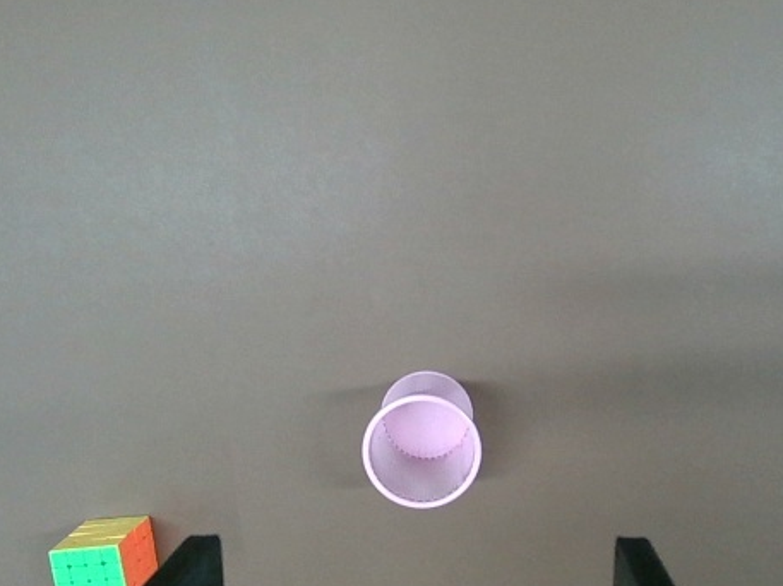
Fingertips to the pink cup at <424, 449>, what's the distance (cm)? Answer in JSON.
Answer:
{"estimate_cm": 43.1}
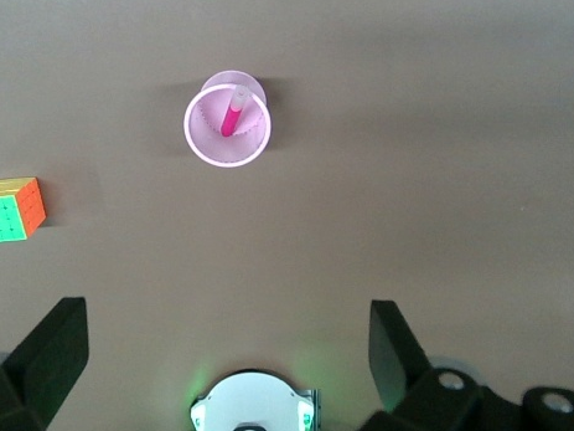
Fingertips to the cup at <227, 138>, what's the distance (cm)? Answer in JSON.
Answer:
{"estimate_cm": 42.7}
